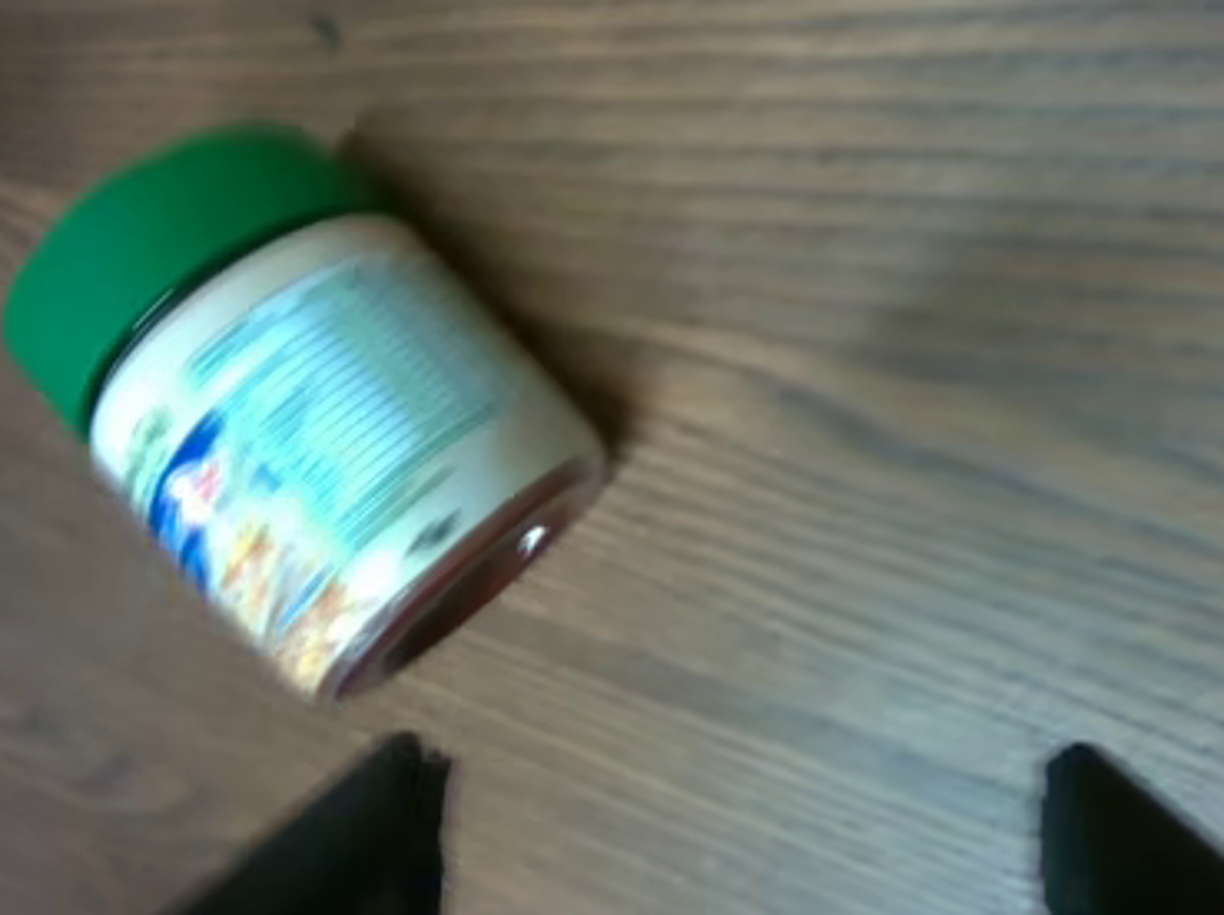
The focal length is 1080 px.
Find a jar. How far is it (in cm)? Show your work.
Pixel: (333, 435)
Opposite edges: (148, 525), (436, 261)
Size in pixels = √((436 − 148)² + (525 − 261)²) = 391 px
True size ≈ 6.3 cm
Distance = focal length × true size / size in pixels = 1080 × 6.3 / 391 = 17.4 cm
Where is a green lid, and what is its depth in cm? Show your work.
Pixel: (243, 183)
Opposite edges: (20, 366), (309, 138)
Size in pixels = √((309 − 20)² + (366 − 138)²) = 368 px
True size ≈ 6.0 cm
Distance = focal length × true size / size in pixels = 1080 × 6.0 / 368 = 17.6 cm
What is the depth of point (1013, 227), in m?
0.174
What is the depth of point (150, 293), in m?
0.165
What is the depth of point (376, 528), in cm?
16.0
